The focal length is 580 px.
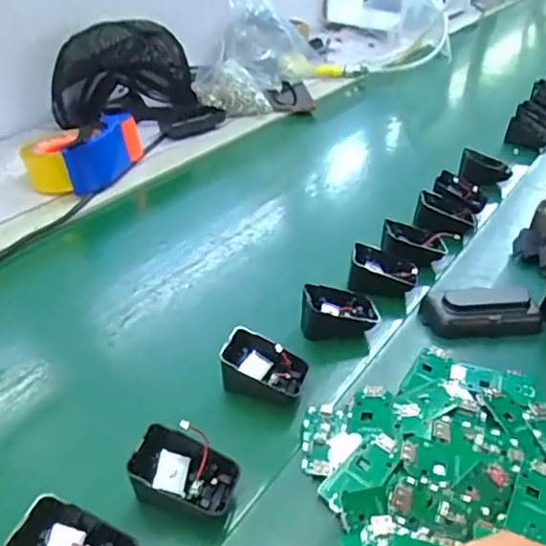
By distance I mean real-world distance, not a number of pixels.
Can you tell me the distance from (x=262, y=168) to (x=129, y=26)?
0.330m

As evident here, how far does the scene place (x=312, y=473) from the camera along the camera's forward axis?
39.9 centimetres

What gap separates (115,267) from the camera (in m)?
0.715

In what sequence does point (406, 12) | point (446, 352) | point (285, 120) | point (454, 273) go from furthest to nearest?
point (406, 12) > point (285, 120) > point (454, 273) > point (446, 352)

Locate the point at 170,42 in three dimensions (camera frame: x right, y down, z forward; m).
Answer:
(-0.168, -0.377, 0.945)

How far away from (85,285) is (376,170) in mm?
653

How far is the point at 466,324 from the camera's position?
0.522m

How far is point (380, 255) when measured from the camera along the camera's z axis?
593 millimetres

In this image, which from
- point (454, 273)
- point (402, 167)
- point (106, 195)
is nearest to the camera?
point (454, 273)

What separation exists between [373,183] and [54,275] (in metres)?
0.688

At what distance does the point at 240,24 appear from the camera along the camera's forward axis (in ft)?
3.172

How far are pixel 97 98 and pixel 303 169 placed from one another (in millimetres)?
401

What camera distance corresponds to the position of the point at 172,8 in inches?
59.85

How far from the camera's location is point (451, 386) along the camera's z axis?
0.455 meters

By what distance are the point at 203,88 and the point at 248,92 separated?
0.110 meters

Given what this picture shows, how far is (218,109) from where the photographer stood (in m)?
0.959

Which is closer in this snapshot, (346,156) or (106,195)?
(106,195)

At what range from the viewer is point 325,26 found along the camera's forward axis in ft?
4.951

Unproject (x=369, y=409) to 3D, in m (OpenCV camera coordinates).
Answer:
(0.073, 0.104, 0.437)

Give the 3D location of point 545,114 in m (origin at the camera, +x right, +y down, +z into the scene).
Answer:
(0.442, -0.258, 0.939)

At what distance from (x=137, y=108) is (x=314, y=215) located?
410mm

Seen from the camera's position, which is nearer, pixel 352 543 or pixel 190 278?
pixel 352 543

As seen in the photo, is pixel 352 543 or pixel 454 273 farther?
pixel 454 273
